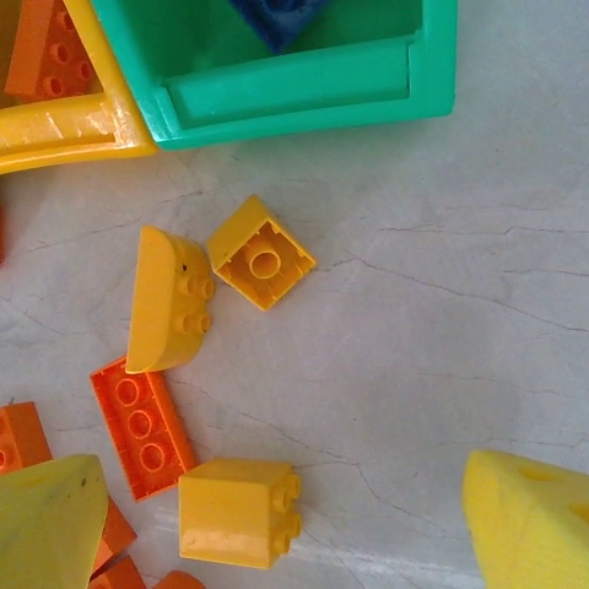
Query: Taking min over x of the image's centre point and the curved yellow lego at <168, 301>, which would be picked, the object or the centre?
Result: the object
Query: Which direction of camera yaw, left or right, would bring the orange lego at <53, 55> closer to the middle of the image?
Result: left
Query: If the orange lego at <53, 55> got shoved away from the yellow cube lego at <237, 509>, would it move to the right from the camera's view?
Result: no
Query: Cutting away the image from the bottom up, is the orange lego at <53, 55> gone before the yellow cube lego at <237, 509>?
Result: no
Query: Would the centre of the photo get closer to the curved yellow lego at <168, 301> if the curved yellow lego at <168, 301> were nudged slightly rightward?
Result: yes
